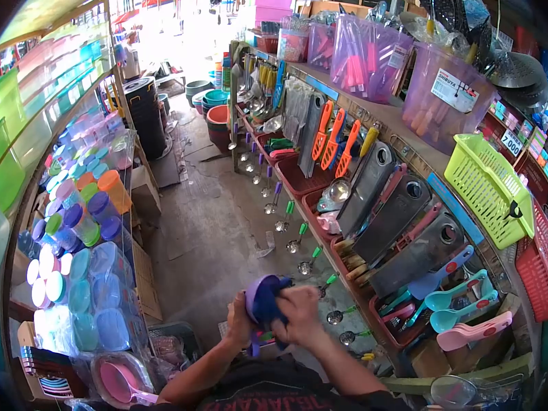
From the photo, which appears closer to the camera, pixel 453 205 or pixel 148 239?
pixel 453 205

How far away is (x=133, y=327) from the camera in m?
0.47

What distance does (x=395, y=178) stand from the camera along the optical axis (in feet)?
1.36

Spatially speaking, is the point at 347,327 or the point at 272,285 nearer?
the point at 272,285

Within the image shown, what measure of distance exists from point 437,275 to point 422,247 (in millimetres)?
79

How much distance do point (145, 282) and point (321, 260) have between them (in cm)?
122.6

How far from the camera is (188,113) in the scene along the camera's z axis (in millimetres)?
2619

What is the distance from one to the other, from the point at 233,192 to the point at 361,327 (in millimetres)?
1530

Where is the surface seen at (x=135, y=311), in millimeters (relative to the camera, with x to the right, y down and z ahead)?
(-474, 359, 536)

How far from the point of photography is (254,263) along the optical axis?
1.45 m

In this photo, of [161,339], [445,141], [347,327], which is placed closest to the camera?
[445,141]

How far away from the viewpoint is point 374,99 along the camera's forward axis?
50.0 centimetres

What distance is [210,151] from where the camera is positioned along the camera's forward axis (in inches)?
82.32

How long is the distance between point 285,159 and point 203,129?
5.836 ft

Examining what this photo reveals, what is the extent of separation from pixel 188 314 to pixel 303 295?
116.1cm

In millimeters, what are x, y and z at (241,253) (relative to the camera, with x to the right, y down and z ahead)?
(-237, 347, 1501)

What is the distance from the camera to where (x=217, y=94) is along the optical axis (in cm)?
226.6

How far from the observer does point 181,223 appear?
160.5cm

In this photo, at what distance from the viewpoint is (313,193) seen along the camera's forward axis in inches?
38.03

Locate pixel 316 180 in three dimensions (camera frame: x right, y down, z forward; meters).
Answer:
(0.219, -0.130, 1.078)

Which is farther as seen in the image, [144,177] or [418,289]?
[144,177]

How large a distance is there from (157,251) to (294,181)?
1144 mm

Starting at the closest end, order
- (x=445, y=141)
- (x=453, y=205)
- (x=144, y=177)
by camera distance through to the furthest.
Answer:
(x=453, y=205) < (x=445, y=141) < (x=144, y=177)
